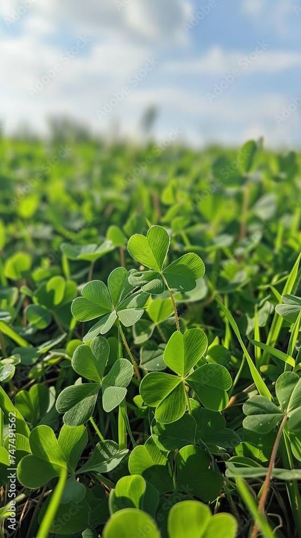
- In the real world, how wide is the green clover plant located at (195, 379) (centimetres)? Leave out the unit.
= 3.2
- From the camera, how far is the green leaf located at (42, 459) (centimetres)? Leave out the unit.
= 17.8
- Along its longest axis, how long is the shamrock located at (65, 458) (centimetres)? Leave out the unit.
= 3.6
- is the green leaf located at (42, 459) thinner than 2.9 cm across
= yes
- Along its longest axis, how long is the green leaf located at (42, 459) (centimetres)? Leave out the unit.
= 2.1
